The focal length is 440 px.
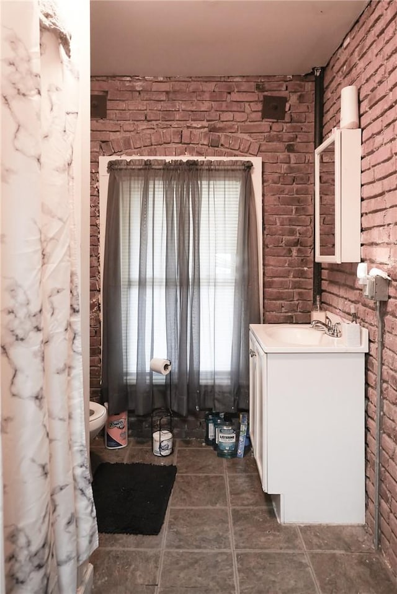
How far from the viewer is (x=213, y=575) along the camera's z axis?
6.57ft

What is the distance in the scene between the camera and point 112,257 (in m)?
3.34

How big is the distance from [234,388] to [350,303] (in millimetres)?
1166

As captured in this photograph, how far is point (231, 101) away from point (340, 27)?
97cm

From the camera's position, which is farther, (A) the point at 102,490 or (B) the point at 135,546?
(A) the point at 102,490

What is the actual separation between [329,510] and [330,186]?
1.86 meters

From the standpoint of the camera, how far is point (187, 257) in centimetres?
335

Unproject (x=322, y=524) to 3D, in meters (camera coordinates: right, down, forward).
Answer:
(0.67, 1.23, 2.39)

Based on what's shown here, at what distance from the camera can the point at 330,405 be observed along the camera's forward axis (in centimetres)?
239

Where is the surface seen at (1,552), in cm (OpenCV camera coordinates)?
(-48, 63, 108)

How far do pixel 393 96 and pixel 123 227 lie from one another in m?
2.02

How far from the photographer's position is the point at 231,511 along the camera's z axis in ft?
8.23

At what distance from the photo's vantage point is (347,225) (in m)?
2.51

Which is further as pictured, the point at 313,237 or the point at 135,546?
the point at 313,237

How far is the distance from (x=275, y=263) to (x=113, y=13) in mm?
1965

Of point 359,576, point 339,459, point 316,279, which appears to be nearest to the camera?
point 359,576

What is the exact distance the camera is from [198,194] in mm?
3344

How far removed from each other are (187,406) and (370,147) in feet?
7.10

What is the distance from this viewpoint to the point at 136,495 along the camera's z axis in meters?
2.66

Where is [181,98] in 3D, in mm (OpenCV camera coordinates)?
(-131, -1528, 3402)

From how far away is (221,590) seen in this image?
1906 mm

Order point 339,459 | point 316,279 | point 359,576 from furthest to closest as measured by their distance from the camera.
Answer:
point 316,279 → point 339,459 → point 359,576

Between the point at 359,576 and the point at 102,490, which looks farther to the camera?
the point at 102,490
